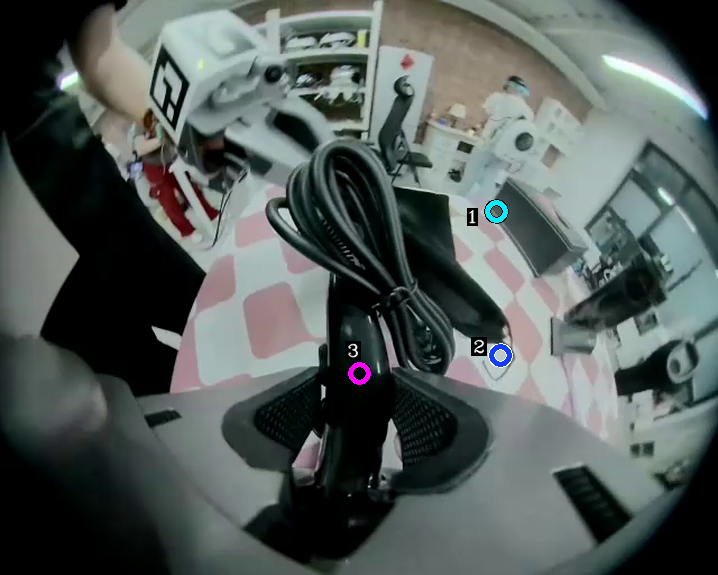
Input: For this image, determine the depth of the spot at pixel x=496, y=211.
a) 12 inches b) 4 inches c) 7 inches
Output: a) 12 inches
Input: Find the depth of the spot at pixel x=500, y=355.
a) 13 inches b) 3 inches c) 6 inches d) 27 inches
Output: c) 6 inches
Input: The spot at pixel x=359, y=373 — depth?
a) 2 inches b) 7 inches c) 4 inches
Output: c) 4 inches
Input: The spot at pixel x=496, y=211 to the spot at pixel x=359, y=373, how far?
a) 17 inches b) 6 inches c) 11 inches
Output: a) 17 inches
